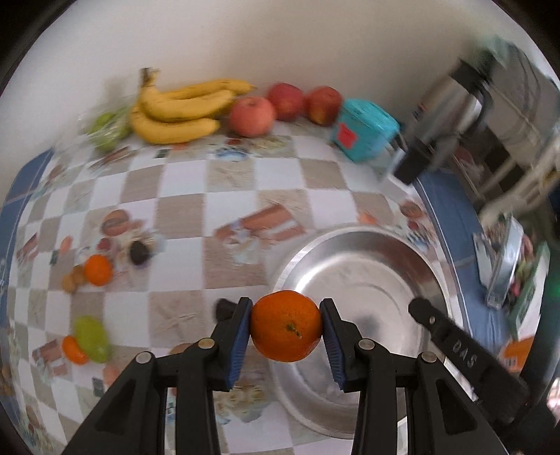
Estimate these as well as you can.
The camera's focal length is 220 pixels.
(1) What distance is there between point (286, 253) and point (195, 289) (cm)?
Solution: Around 10.8 cm
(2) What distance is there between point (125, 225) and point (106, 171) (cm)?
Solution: Around 13.2 cm
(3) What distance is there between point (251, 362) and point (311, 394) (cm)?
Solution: Around 7.0 cm
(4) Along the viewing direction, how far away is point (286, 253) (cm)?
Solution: Around 24.3 cm
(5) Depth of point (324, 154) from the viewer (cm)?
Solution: Around 32.5 cm
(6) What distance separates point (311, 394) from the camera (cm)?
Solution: Around 17.9 cm
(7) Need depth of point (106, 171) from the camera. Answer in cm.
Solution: Around 25.1 cm
